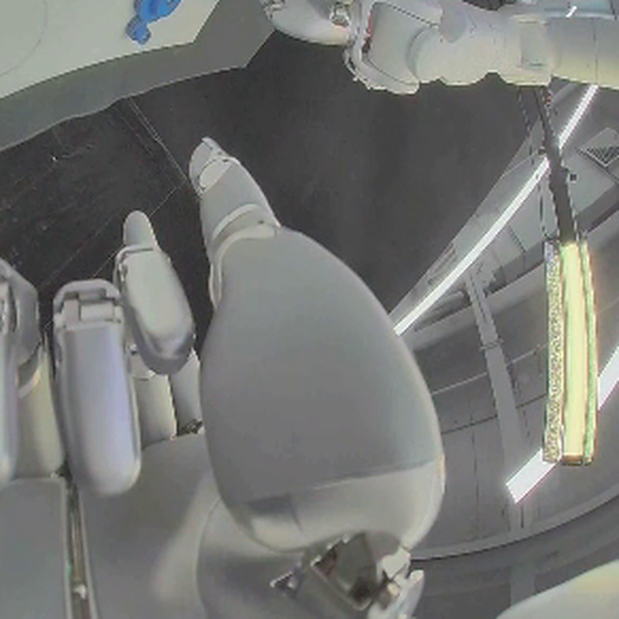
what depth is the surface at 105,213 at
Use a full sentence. From where the picture was taken, the surface at 105,213 is about 63.7 centimetres away.
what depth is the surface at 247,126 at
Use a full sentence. From where the picture was taken, the surface at 247,126 is about 79.9 centimetres away.
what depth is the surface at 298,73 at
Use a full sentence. From where the picture was taken, the surface at 298,73 is about 70.8 centimetres away.
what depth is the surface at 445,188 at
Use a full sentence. From where the picture was taken, the surface at 445,188 is about 87.0 centimetres away.
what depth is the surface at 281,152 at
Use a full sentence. From where the picture was taken, the surface at 281,152 is about 84.0 centimetres away.
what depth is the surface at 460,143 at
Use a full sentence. From where the picture was taken, the surface at 460,143 is about 79.4 centimetres away.
